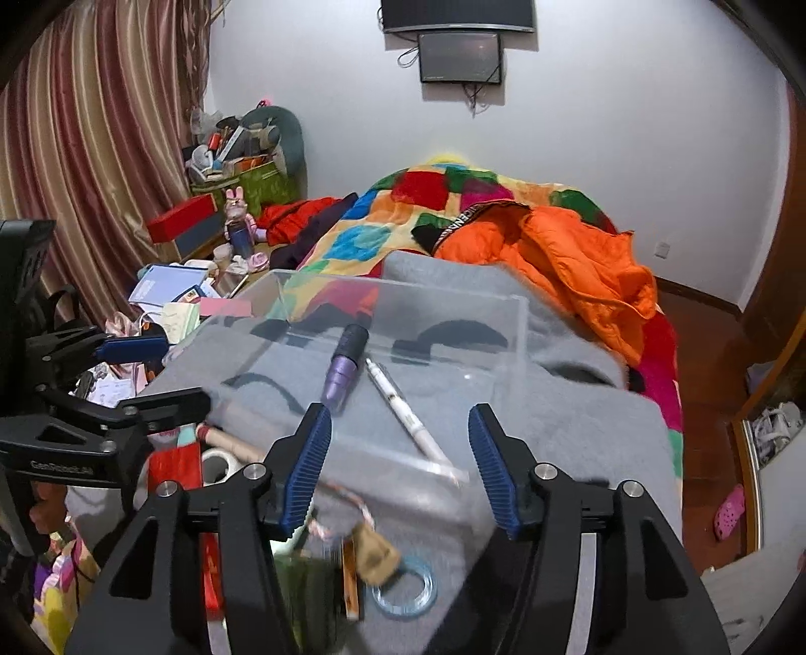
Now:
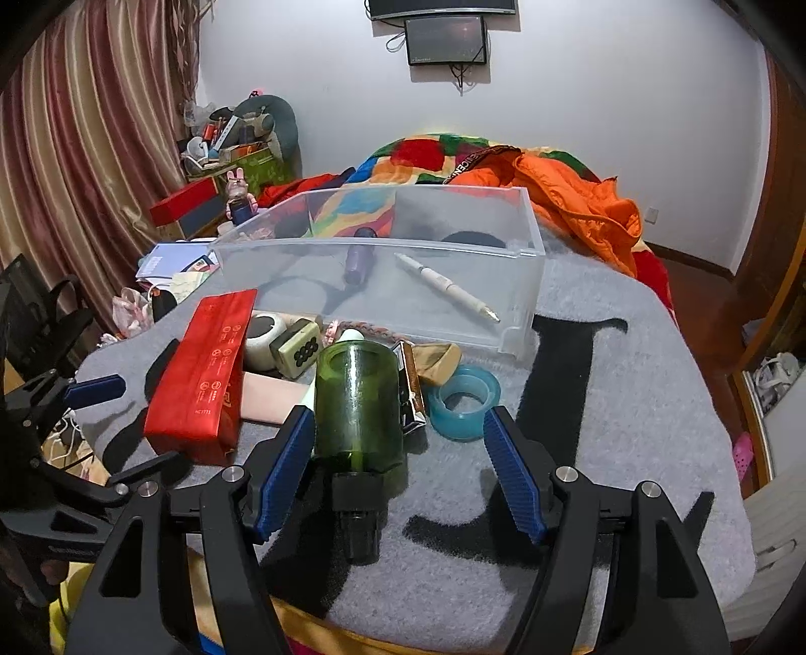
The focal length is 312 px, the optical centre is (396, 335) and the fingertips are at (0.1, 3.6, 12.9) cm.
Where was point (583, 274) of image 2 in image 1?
[575, 407]
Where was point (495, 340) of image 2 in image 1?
[454, 503]
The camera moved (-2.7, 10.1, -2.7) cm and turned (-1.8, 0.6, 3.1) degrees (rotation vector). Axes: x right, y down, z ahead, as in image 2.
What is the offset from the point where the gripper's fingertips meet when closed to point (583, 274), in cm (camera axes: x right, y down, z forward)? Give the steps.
In image 1: (575, 407)
Lens distortion: too large to triangulate
Depth ≈ 25.7 cm
Right of the camera ≈ 17.9 cm
Down from the camera ≈ -5.8 cm
Offset = (right, down, depth) − fingertips = (17.9, -5.8, 25.7) − (0.1, 3.6, 12.9) = (17.8, -9.4, 12.8) cm
Between the fingers? no
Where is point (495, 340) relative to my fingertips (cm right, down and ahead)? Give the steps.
In image 1: (454, 503)
Lens distortion: too large to triangulate
Depth ≈ 19.7 cm
Right of the camera ≈ 6.5 cm
Down from the camera ≈ 0.3 cm
Offset = (right, down, depth) − fingertips = (6.5, 0.3, 19.7) − (0.1, 3.6, 12.9) = (6.4, -3.3, 6.8) cm
Between the fingers? no
